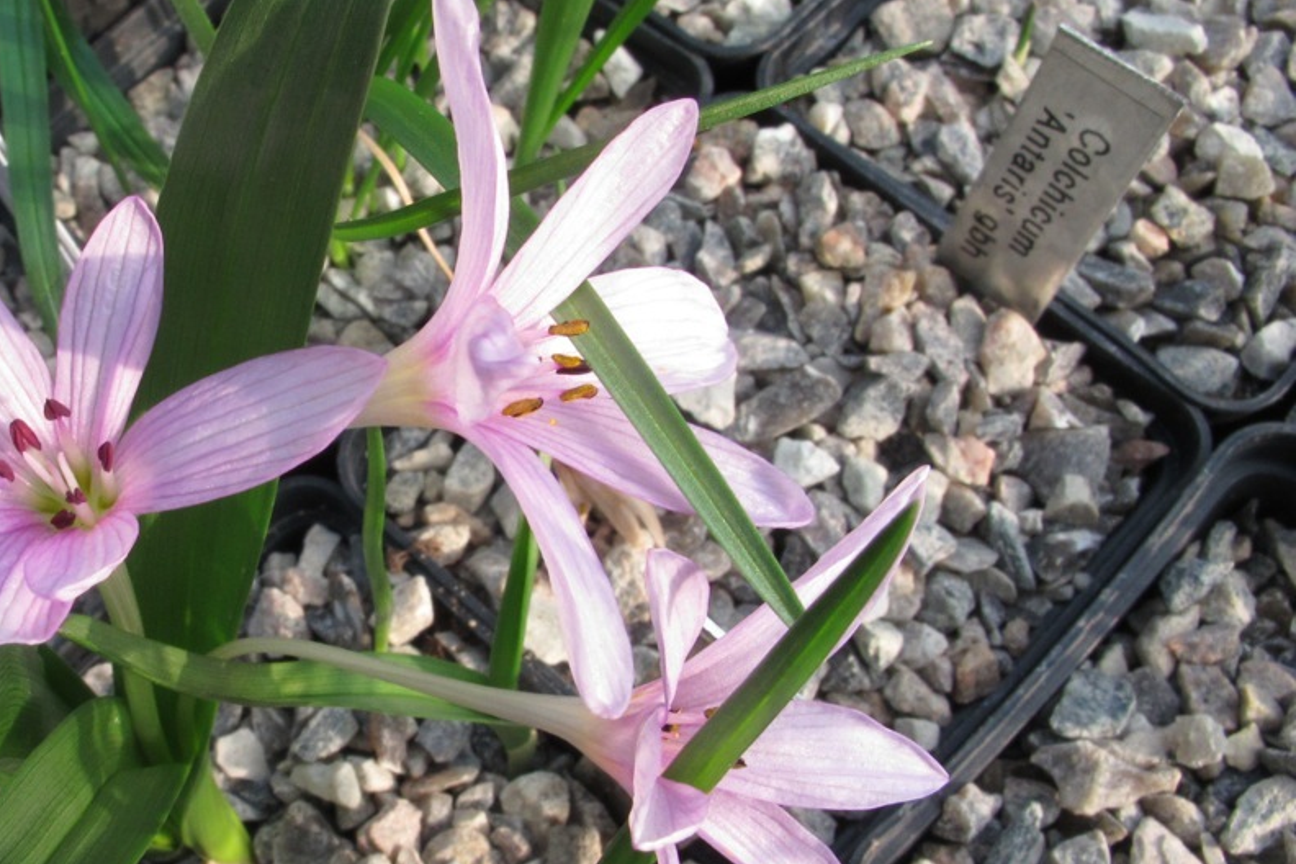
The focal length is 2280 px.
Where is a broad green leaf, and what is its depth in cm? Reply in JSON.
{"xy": [264, 202], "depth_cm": 23.2}
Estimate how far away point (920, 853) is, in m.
0.314
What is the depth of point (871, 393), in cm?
34.6
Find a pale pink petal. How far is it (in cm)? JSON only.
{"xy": [468, 143], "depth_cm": 20.4}
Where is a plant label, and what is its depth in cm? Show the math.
Position in the image: (1054, 174)
Edges: (982, 292), (1123, 64)
Size in the image = √((1123 − 982)² + (292 − 64)²) = 268 px
Actual size ≈ 3.8 cm
Distance = focal length × actual size / size in the image = 2280 × 3.8 / 268 = 32.3 cm
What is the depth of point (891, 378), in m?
0.348
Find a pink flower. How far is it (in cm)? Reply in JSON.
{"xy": [540, 367], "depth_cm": 22.6}
